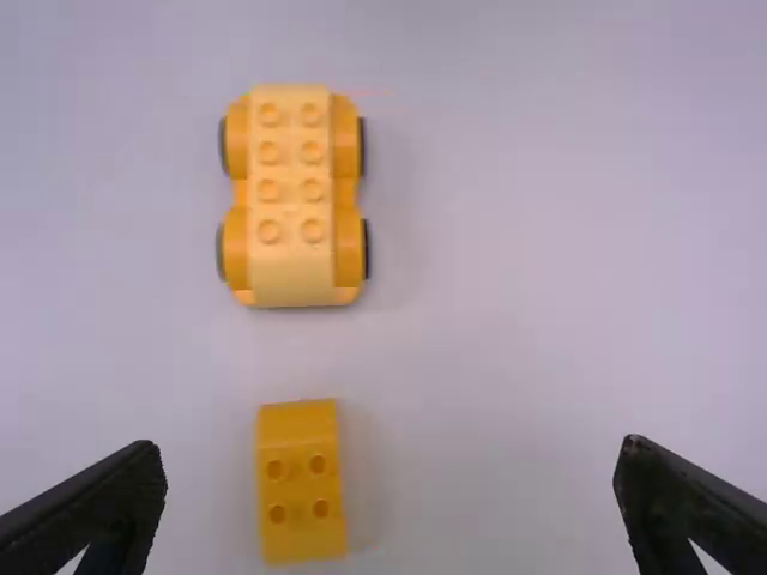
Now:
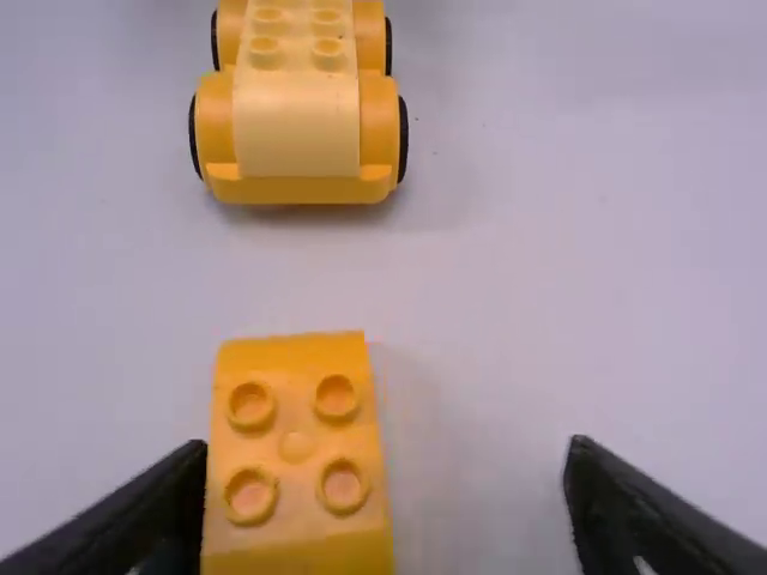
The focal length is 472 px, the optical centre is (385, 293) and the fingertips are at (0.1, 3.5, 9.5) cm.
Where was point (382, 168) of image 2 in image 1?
[350, 289]
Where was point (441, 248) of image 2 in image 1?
[394, 326]
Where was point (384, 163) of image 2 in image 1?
[350, 286]
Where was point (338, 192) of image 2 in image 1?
[320, 298]
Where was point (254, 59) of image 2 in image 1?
[262, 238]
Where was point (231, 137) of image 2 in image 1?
[249, 276]
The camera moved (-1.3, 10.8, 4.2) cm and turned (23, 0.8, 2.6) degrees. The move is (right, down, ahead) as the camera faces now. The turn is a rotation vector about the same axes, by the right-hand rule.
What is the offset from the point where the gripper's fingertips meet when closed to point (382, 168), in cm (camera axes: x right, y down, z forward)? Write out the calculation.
Same point in image 1: (350, 289)
Lens distortion: small
Corrected for the turn = (350, 289) rotated by (-23, -0.8, -2.6) degrees = (345, 491)
Disparity in y = 491 - 168 = 323 px
Pixels from centre = 491 - 293 = 198 px
Depth = (focal length * move down - pixels from centre * move ahead) / disparity = (472 * 10.8 - 198 * 4.2) / 323 = (5097.6 - 831.6) / 323 = 4266 / 323 = 13.2 cm
Right of the camera = (x - centre x) * depth / focal length = (382 - 385) * 13.2 / 472 = -0.1 cm
Down from the camera = (y - centre y) * depth / focal length = (168 - 293) * 13.2 / 472 = -3.5 cm
From the fingertips = (right, down, depth) - fingertips = (-0.1, -3.5, 13.2) - (0.1, 3.5, 9.5) = (-0.2, -7.0, 3.7) cm
Between the fingers? no
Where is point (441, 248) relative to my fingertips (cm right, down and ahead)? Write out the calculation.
Same point in image 1: (394, 326)
Lens distortion: small
Corrected for the turn = (394, 326) rotated by (-23, -0.8, -2.6) degrees = (394, 533)
Disparity in y = 533 - 248 = 285 px
Pixels from centre = 533 - 293 = 240 px
Depth = (focal length * move down - pixels from centre * move ahead) / disparity = (472 * 10.8 - 240 * 4.2) / 285 = (5097.6 - 1008) / 285 = 4089.6 / 285 = 14.3 cm
Right of the camera = (x - centre x) * depth / focal length = (441 - 385) * 14.3 / 472 = 1.7 cm
Down from the camera = (y - centre y) * depth / focal length = (248 - 293) * 14.3 / 472 = -1.4 cm
From the fingertips = (right, down, depth) - fingertips = (1.7, -1.4, 14.3) - (0.1, 3.5, 9.5) = (1.6, -4.9, 4.8) cm
Between the fingers? no
